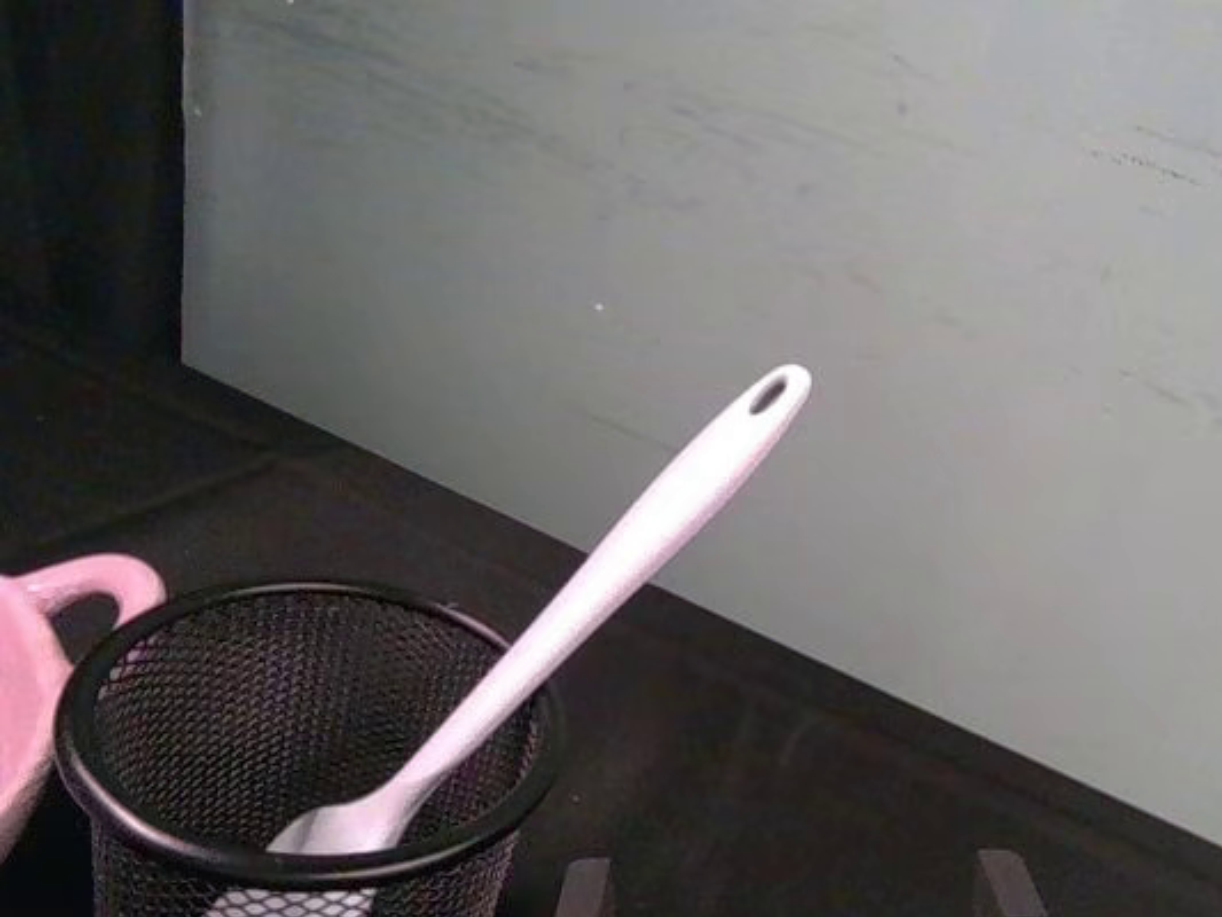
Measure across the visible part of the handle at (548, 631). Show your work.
Actual span ≈ 12.2 cm
Edge pixels: (392, 787), (806, 374)
Span in pixels = √((806 - 392)² + (787 - 374)²) = 585 px
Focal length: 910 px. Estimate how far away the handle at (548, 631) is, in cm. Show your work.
Distance from the camera = focal length × actual span / span in pixels = 910 × 12.2 / 585 = 19.0 cm
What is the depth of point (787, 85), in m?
0.635
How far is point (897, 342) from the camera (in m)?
0.674
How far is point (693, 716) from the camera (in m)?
0.374
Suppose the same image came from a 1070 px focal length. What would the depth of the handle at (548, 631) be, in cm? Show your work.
Distance from the camera = focal length × actual span / span in pixels = 1070 × 12.2 / 585 = 22.3 cm
